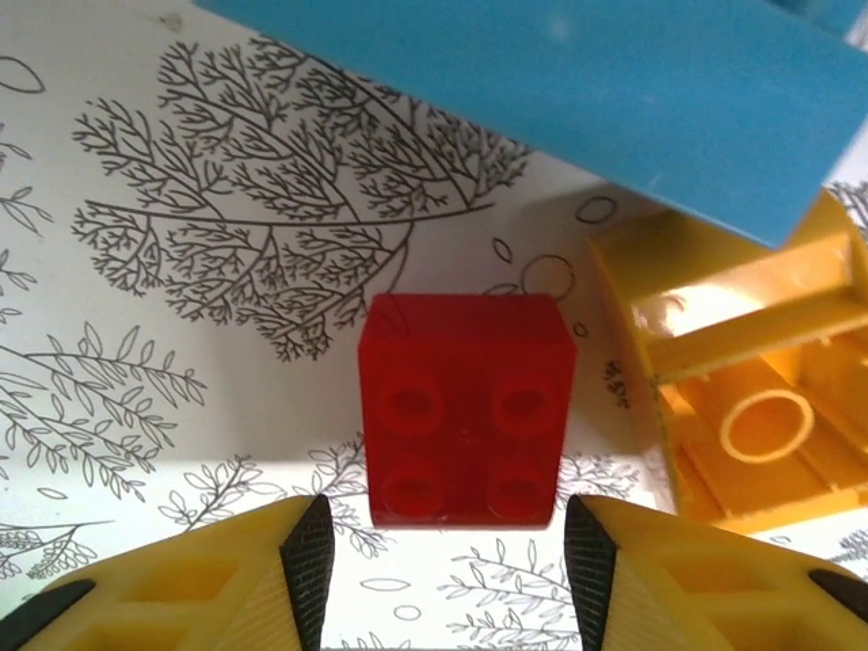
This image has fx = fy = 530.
If the red four-stud lego seen at column 464, row 411 were picked up and set down at the upturned yellow lego seen at column 753, row 393, which way would it have moved across the image: left or right? Right.
To get to the blue lego seen at column 570, row 95, what vertical direction in the photo does the red four-stud lego seen at column 464, row 411 need to move in? Up.
In the wrist camera image, which vertical direction is the blue lego seen at column 570, row 95 from the upturned yellow lego seen at column 753, row 393? Reply with down or up. Up.
